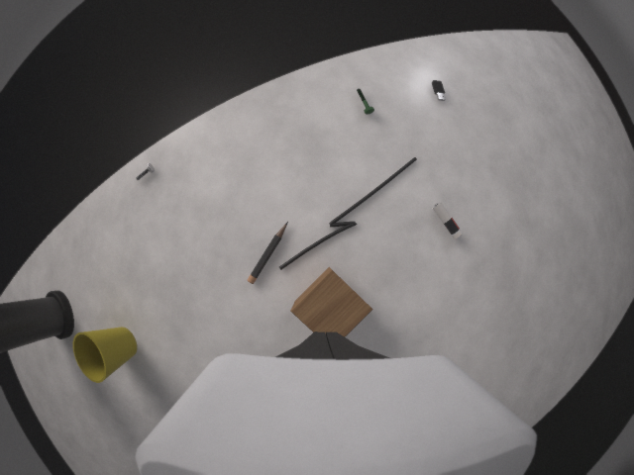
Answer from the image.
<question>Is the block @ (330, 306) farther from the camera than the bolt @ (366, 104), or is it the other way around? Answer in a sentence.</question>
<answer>Comparing how far the block @ (330, 306) and the bolt @ (366, 104) are from the camera, the farther is the bolt.</answer>
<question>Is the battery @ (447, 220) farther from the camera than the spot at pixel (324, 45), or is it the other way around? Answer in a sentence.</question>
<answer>Comparing how far the battery @ (447, 220) and the spot at pixel (324, 45) are from the camera, the farther is the spot at pixel (324, 45).</answer>
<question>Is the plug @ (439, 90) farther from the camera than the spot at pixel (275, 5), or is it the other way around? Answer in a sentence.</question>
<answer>Comparing how far the plug @ (439, 90) and the spot at pixel (275, 5) are from the camera, the farther is the spot at pixel (275, 5).</answer>
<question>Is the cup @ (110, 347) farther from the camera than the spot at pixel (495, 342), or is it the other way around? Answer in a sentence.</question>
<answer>Comparing how far the cup @ (110, 347) and the spot at pixel (495, 342) are from the camera, the farther is the spot at pixel (495, 342).</answer>
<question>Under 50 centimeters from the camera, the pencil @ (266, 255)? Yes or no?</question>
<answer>yes</answer>
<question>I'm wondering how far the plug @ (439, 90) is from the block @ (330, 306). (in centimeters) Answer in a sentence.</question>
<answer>The straight-line distance between the block @ (330, 306) and the plug @ (439, 90) is 33.9 centimeters.</answer>
